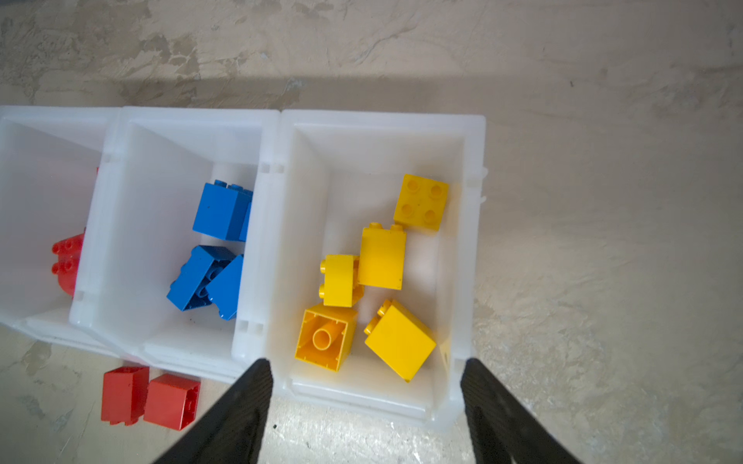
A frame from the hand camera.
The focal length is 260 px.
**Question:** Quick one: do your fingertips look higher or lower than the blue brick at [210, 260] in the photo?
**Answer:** Lower

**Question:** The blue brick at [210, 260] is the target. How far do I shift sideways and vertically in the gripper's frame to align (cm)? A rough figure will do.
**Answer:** 12 to the left, 3 down

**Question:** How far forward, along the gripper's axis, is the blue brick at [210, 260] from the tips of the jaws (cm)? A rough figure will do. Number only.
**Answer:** 12

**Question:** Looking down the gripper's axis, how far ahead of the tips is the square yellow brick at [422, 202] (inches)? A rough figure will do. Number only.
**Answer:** 4

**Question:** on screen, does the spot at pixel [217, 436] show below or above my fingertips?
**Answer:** Below

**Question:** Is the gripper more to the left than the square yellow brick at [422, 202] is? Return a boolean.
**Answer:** True

